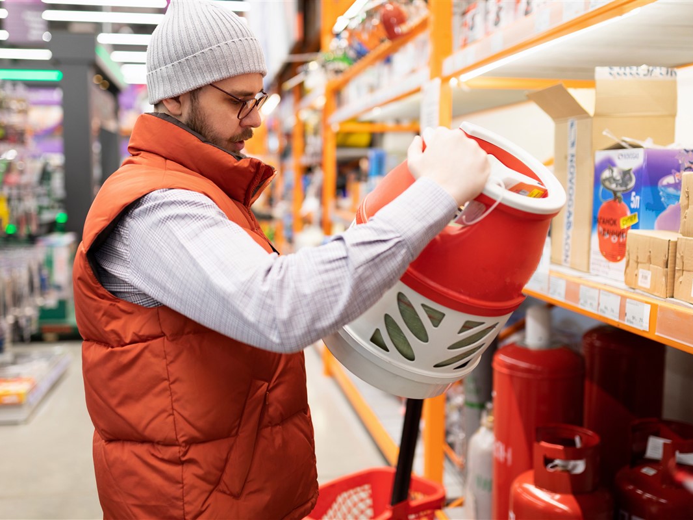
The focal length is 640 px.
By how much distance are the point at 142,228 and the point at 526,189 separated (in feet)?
2.42

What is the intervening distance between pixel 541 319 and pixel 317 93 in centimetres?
331

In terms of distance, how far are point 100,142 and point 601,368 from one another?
843 centimetres

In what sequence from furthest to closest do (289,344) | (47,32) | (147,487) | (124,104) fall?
(124,104)
(47,32)
(147,487)
(289,344)

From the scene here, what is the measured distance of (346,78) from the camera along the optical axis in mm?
4173

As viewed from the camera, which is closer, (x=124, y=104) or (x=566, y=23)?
(x=566, y=23)

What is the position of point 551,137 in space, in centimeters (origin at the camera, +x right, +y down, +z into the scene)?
(92, -55, 289)

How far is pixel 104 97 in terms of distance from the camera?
25.1ft

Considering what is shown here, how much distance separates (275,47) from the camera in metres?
6.12

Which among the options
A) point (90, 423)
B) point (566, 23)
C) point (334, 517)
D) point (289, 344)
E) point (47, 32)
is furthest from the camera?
point (47, 32)

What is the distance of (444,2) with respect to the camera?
230cm

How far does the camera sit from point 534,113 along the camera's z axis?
9.64 ft

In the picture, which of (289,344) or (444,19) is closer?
(289,344)

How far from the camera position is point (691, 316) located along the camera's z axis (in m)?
1.18

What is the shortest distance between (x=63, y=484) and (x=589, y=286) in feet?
8.64

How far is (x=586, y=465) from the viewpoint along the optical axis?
167 centimetres

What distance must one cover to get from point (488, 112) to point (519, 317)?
1.17m

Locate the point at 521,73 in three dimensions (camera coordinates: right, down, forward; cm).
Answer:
(60, -64, 219)

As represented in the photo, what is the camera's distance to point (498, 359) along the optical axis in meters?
2.13

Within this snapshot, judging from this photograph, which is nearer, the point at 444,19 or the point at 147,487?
the point at 147,487

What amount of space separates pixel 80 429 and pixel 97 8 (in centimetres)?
1085

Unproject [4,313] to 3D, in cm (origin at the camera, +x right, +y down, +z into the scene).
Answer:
(-225, 35, 414)

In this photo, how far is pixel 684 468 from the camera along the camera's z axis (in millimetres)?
1594
